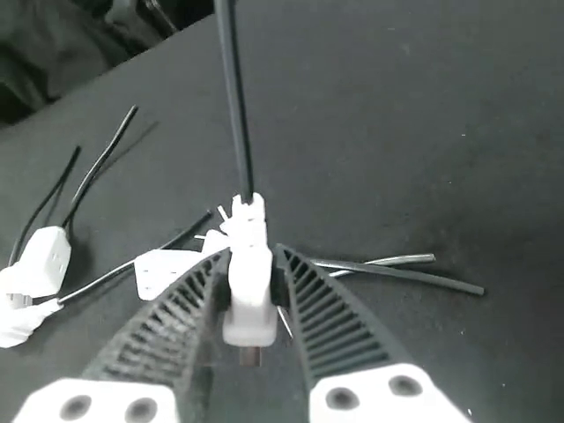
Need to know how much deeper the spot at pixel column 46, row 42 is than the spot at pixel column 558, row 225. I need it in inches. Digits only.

12.2

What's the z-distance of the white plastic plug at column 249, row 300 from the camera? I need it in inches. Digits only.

4.7

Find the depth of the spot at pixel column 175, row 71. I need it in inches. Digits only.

15.0

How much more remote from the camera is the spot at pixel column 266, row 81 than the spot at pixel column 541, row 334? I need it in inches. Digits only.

5.6

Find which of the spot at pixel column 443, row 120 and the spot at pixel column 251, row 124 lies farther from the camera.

spot at pixel column 251, row 124

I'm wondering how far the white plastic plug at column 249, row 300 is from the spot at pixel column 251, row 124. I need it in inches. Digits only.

8.5

